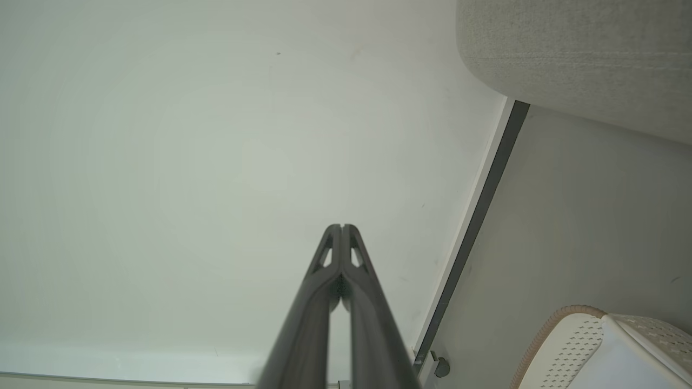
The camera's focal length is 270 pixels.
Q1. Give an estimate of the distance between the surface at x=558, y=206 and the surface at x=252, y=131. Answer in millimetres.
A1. The distance is about 685 millimeters.

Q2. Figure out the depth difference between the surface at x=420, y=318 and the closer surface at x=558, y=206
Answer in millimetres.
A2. 445 millimeters behind.

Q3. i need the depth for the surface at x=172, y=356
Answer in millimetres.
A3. 1008 millimeters, roughly.

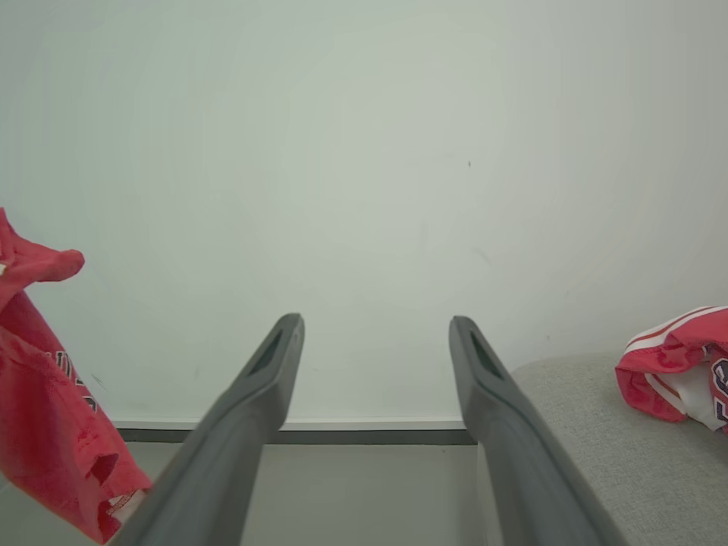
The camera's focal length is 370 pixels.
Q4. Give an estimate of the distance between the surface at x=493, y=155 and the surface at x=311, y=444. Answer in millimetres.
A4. The distance is about 716 millimeters.

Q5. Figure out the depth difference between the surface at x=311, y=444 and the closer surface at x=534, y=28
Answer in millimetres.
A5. 268 millimeters behind.

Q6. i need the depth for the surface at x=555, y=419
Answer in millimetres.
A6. 364 millimeters, roughly.

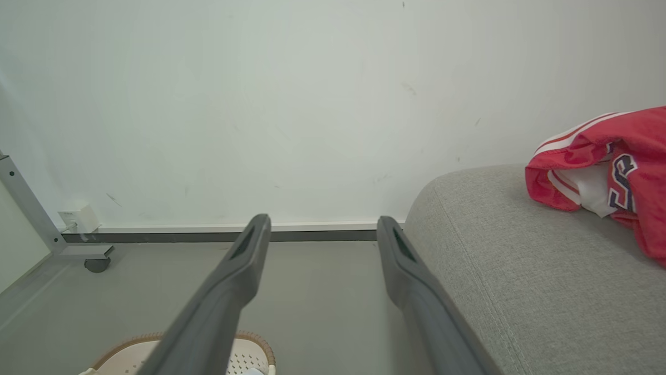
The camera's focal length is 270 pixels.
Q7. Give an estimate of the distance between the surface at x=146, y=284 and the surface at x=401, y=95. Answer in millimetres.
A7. The distance is about 835 millimeters.

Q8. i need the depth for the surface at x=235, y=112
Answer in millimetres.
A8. 673 millimeters, roughly.

